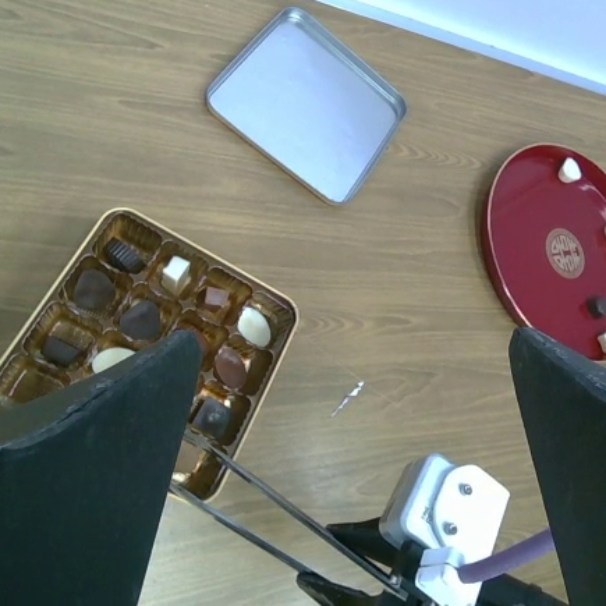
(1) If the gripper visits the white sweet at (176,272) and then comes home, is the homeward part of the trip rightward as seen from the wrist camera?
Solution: yes
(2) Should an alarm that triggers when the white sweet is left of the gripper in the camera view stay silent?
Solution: no
